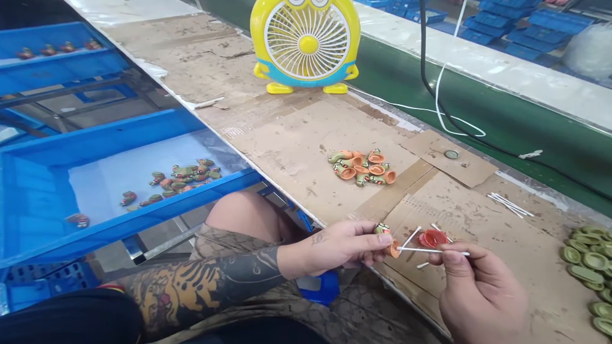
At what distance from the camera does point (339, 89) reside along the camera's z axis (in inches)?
21.45

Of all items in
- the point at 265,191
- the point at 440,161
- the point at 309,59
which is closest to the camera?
the point at 440,161

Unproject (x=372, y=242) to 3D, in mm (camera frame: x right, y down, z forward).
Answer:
(79, 110, 220)

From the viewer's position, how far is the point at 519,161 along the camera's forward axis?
16.50 inches

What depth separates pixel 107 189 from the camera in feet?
2.173

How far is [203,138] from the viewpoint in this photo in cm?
75.8

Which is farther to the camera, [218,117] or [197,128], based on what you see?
[197,128]

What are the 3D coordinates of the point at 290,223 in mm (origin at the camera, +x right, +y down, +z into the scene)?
(-44, 197, 569)

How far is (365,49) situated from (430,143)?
0.650 m

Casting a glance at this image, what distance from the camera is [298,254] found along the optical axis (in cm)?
24.0

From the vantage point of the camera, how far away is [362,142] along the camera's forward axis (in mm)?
440

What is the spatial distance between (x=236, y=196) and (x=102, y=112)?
184.0 cm

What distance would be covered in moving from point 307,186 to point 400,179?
19.3cm

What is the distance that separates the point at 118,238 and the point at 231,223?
1.260 ft

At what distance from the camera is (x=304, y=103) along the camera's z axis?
51.9 centimetres

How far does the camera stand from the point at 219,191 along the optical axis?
0.574 metres

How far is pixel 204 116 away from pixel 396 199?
0.513m

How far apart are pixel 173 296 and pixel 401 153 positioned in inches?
18.98

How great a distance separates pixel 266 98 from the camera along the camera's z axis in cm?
53.6

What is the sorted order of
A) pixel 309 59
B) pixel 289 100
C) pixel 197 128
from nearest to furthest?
pixel 309 59 < pixel 289 100 < pixel 197 128

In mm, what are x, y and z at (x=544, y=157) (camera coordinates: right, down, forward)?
(603, -49, 427)

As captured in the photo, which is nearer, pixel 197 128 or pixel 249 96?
pixel 249 96

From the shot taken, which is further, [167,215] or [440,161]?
[167,215]
